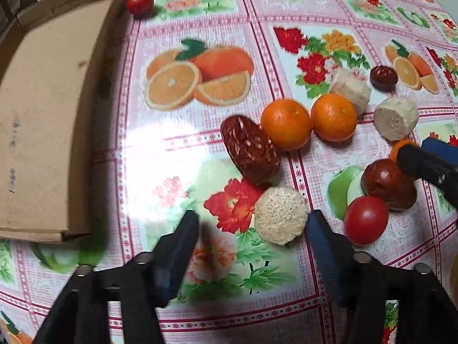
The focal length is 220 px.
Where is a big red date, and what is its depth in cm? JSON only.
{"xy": [250, 149], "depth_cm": 12.3}
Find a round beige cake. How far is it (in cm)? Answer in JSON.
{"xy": [281, 215], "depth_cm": 11.6}
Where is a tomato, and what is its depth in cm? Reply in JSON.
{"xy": [366, 221], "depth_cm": 11.8}
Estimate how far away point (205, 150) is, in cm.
14.7
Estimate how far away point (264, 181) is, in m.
0.143
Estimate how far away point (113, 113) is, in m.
0.148
